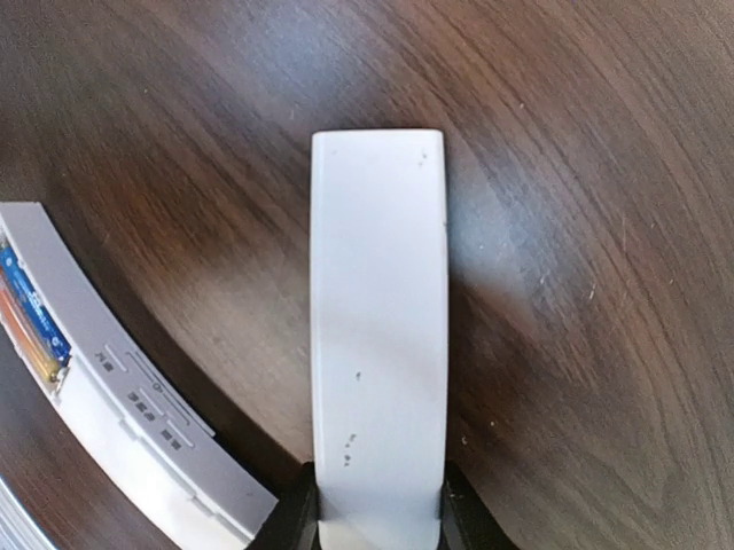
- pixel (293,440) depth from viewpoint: 0.098 meters
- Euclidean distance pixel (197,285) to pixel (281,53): 0.064 meters
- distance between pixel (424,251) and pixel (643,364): 0.068 meters
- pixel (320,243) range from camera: 0.079 meters
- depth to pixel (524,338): 0.087 meters
